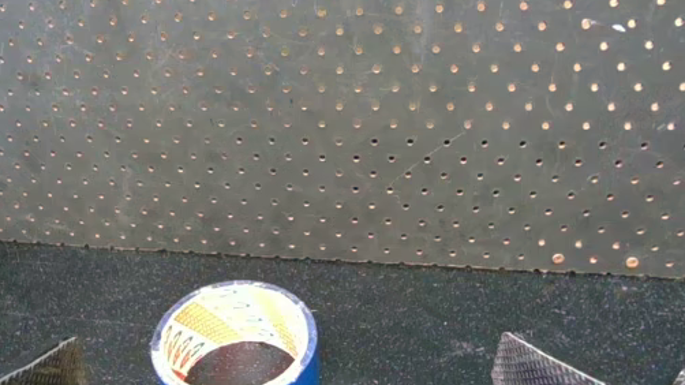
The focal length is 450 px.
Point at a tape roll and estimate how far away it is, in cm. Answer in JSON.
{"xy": [232, 348], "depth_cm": 30.1}
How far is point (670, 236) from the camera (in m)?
0.318
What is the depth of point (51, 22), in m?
0.336
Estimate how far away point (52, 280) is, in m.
0.375
